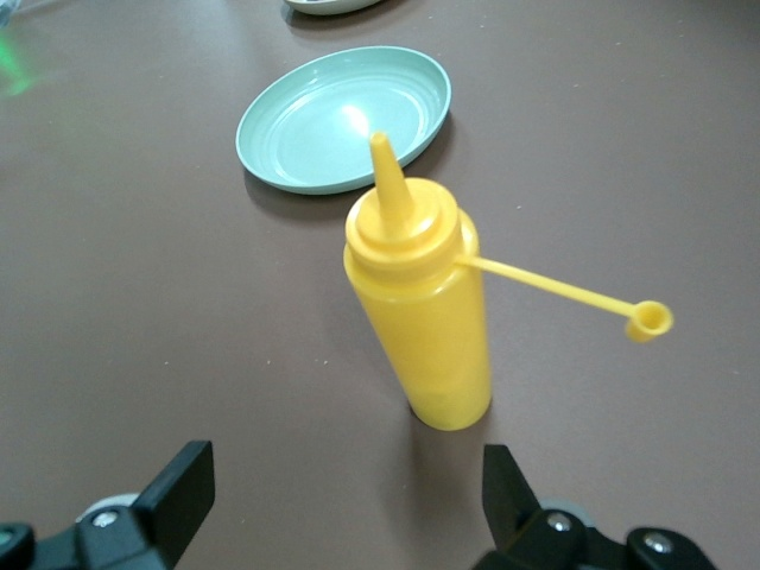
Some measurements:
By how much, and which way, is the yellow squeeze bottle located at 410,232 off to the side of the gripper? 1.9cm right
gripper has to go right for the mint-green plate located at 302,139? No
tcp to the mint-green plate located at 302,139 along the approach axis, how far Roughly 28.6cm
